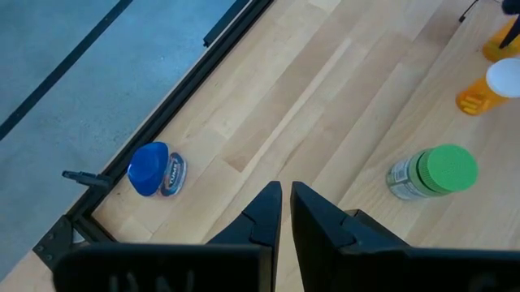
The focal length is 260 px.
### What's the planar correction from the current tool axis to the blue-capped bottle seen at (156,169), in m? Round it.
Left: 0.14 meters, down: 0.08 meters.

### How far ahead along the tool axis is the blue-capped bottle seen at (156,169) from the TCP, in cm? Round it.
19 centimeters.

